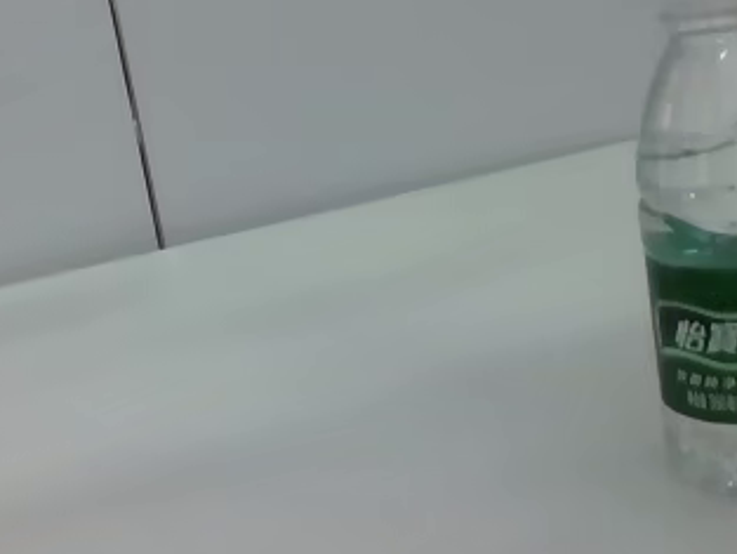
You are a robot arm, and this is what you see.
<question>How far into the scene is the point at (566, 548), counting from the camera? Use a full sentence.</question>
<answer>Looking through the camera, the point at (566, 548) is about 46.6 cm away.</answer>
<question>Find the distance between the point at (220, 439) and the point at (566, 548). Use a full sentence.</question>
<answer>distance from the point at (220, 439) to the point at (566, 548) is roughly 18.2 cm</answer>
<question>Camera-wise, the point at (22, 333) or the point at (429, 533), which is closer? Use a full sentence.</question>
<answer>In the comparison between the point at (22, 333) and the point at (429, 533), the closer to the camera is the point at (429, 533).</answer>
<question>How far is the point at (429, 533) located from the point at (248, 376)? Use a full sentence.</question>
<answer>The actual distance between the point at (429, 533) and the point at (248, 376) is close to 19.4 cm.</answer>
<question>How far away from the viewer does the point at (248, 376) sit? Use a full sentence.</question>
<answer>The z-distance from the camera to the point at (248, 376) is 66.4 cm.</answer>
